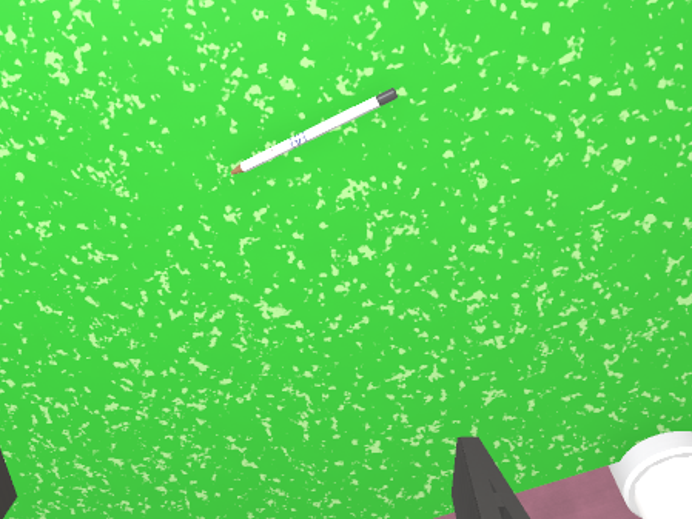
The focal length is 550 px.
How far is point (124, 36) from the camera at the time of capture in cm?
34.0

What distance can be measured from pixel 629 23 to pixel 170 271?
34.2 centimetres

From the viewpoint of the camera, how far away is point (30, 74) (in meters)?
0.354

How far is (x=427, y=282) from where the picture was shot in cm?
40.4

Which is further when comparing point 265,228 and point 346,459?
point 346,459

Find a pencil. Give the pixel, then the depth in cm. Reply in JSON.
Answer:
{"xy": [316, 131], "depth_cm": 35.2}

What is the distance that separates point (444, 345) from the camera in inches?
16.83

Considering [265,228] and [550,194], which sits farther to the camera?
[265,228]

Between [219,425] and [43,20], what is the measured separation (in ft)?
1.085

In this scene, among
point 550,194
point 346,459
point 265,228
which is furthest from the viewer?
point 346,459

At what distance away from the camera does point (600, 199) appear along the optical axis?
1.206ft

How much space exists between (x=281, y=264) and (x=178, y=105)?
12.8cm

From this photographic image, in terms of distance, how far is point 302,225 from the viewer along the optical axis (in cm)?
38.9

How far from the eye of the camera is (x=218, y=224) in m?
0.393

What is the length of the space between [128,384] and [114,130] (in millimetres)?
216

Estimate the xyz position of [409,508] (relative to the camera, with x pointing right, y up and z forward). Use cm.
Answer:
(5.8, -23.1, 51.1)

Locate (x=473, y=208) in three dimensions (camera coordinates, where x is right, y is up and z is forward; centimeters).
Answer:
(8.7, 3.5, 37.6)

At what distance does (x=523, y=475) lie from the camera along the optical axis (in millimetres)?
483
